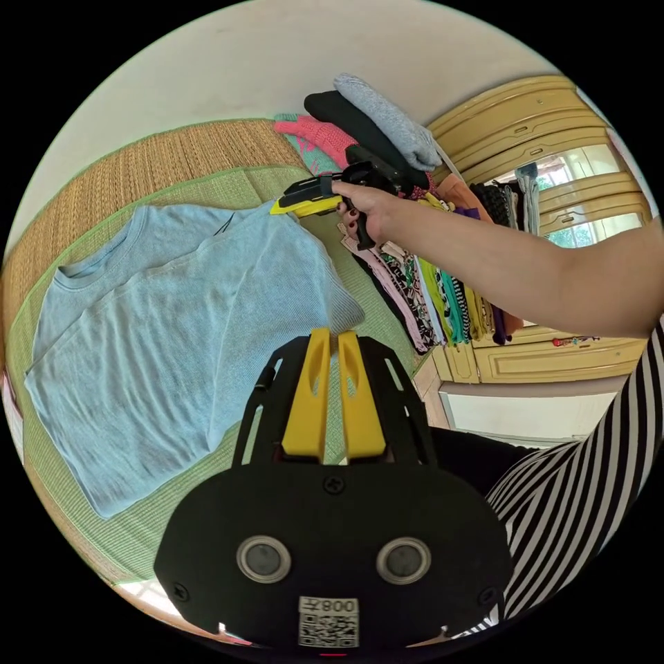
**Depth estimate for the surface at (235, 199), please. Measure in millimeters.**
367 millimeters

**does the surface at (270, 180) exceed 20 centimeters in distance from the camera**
yes

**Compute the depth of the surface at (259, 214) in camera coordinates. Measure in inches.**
14.5 inches

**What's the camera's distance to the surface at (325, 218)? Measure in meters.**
0.502 meters

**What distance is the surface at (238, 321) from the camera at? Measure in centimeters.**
35.8 centimeters

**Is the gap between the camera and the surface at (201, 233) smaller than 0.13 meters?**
no

